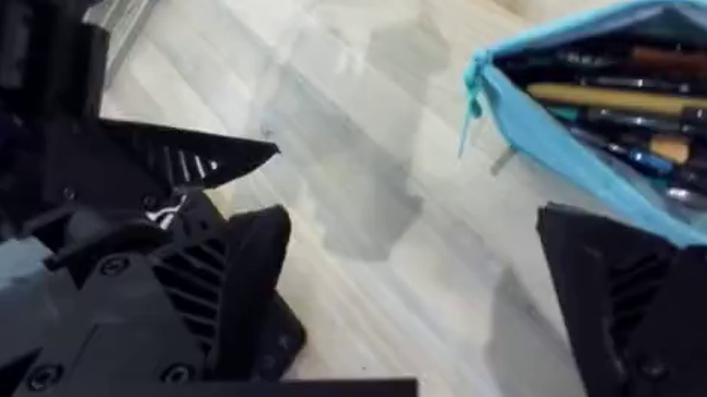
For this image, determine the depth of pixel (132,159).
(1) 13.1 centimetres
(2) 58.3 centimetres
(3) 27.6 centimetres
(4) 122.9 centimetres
(3)
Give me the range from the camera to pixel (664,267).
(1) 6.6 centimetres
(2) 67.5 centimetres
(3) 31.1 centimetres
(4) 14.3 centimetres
(4)
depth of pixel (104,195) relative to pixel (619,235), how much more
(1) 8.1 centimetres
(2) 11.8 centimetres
(2)
